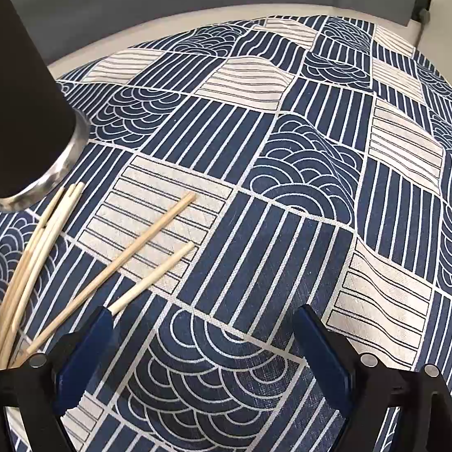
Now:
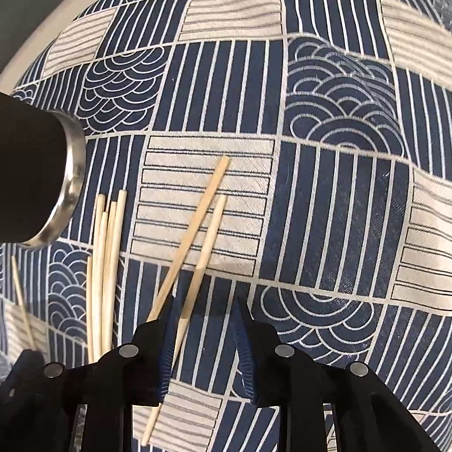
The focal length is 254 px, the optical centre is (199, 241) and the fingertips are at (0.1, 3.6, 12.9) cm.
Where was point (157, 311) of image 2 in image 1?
[79, 299]
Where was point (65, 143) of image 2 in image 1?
[71, 137]
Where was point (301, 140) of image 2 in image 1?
[256, 194]
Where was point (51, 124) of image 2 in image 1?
[70, 114]
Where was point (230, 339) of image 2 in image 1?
[129, 350]
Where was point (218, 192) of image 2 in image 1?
[173, 217]
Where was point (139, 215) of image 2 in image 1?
[99, 213]
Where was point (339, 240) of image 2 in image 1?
[265, 286]
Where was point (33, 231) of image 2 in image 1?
[10, 193]
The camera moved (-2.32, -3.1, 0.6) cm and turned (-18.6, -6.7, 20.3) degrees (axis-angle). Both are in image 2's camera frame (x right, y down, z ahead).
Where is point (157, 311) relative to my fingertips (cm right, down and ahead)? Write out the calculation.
In image 1: (79, 299)
Lens distortion: too large to triangulate
Depth ≈ 14.1 cm
Right of the camera ≈ -2.4 cm
Down from the camera ≈ 4.1 cm
Offset = (right, down, depth) − fingertips = (-2.4, 4.1, 14.1) − (0.1, 3.6, 12.9) = (-2.5, 0.5, 1.2) cm
Would the fingertips close on that exact spot? maybe
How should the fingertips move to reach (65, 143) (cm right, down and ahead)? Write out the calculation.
In image 1: (71, 137)
Lens distortion: too large to triangulate
Depth ≈ 14.8 cm
Right of the camera ≈ -9.3 cm
Down from the camera ≈ -6.8 cm
Offset = (right, down, depth) − fingertips = (-9.3, -6.8, 14.8) − (0.1, 3.6, 12.9) = (-9.4, -10.4, 1.9) cm
Would the fingertips close on that exact spot? no
